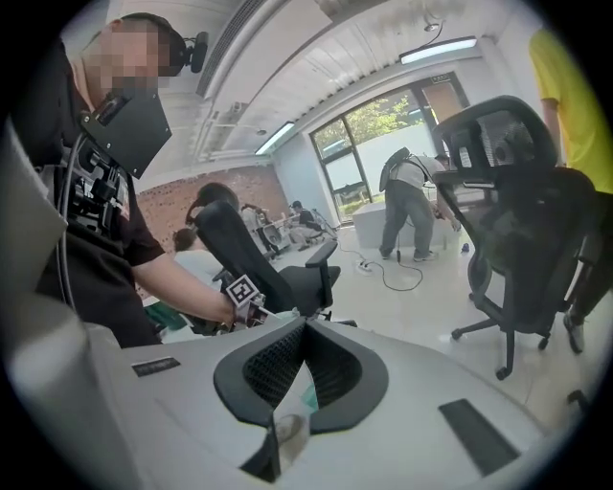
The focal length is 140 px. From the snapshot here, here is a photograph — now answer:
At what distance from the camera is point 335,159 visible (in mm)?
4123

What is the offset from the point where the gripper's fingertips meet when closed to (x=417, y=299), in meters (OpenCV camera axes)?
(1.184, 0.529, 1.079)

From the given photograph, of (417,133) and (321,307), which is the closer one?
(321,307)

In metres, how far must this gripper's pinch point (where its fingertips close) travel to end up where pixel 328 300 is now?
0.86

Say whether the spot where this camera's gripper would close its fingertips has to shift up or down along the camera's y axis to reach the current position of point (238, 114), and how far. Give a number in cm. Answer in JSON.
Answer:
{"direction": "up", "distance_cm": 286.1}

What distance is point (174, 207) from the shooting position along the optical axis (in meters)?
3.00

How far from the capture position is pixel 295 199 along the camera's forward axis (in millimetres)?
5395

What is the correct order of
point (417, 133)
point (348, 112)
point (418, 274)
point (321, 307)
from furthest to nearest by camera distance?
point (348, 112)
point (417, 133)
point (418, 274)
point (321, 307)

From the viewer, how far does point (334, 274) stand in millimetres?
1196

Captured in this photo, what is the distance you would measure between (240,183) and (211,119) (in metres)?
2.50

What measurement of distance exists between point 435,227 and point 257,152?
15.300 ft

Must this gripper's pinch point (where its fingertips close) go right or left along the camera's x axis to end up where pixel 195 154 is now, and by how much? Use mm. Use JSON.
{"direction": "left", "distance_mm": 2644}

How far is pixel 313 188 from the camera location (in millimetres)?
4717

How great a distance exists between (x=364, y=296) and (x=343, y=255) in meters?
1.36

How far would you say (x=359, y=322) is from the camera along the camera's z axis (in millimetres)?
1271

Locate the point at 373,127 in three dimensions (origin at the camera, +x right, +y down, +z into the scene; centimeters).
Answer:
(197.2, -315.6, 312.7)

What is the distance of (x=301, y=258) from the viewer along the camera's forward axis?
3594 mm

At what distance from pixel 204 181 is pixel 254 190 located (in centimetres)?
164.7

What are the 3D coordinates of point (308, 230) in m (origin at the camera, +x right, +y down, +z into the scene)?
(0.211, -0.343, 4.131)

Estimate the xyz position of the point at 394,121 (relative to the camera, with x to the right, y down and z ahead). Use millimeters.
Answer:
(2428, -3179, 2732)

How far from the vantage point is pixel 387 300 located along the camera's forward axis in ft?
4.48

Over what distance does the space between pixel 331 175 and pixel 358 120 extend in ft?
6.19

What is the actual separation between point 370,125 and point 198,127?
4333 millimetres

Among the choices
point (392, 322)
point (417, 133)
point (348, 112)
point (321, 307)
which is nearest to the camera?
point (321, 307)

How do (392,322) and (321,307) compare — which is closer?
(321,307)

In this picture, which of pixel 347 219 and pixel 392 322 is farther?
pixel 347 219

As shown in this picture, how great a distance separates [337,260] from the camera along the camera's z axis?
2.74m
